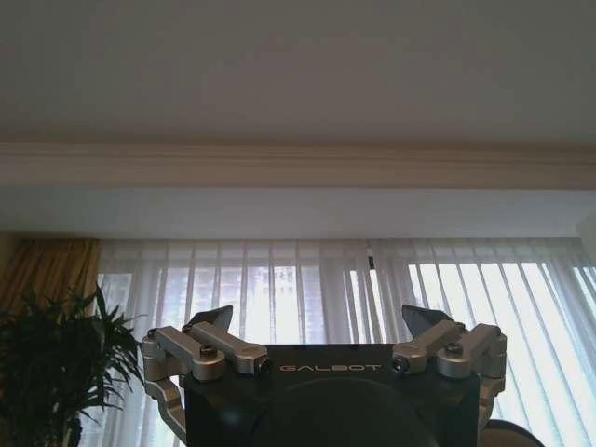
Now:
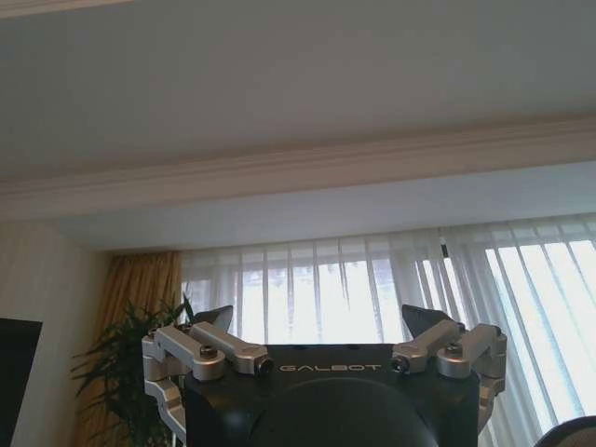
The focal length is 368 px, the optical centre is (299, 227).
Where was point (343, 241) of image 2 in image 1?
[274, 245]
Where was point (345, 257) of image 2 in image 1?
[275, 261]
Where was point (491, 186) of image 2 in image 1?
[416, 203]
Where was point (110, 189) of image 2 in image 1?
[23, 162]
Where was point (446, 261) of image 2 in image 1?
[371, 272]
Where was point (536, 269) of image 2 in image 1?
[451, 286]
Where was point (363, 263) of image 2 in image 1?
[292, 268]
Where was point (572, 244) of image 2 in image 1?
[482, 266]
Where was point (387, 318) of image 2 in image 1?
[311, 323]
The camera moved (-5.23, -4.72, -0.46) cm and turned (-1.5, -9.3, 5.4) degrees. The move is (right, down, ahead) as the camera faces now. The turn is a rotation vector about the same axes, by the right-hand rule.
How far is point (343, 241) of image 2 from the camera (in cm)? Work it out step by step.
In image 1: (274, 245)
Lens distortion: small
Without the rotation = (274, 245) rotated by (1.5, 9.3, -5.4) degrees = (335, 235)
Parallax in x = 335 − 343 = -8 px, too small to triangulate
Estimated depth ≈ 274.2 cm
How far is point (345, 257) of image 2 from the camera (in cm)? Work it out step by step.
In image 1: (275, 261)
Lens distortion: small
Without the rotation = (275, 261) rotated by (1.5, 9.3, -5.4) degrees = (338, 251)
Parallax in x = 338 − 345 = -7 px, too small to triangulate
Estimated depth ≈ 269.1 cm
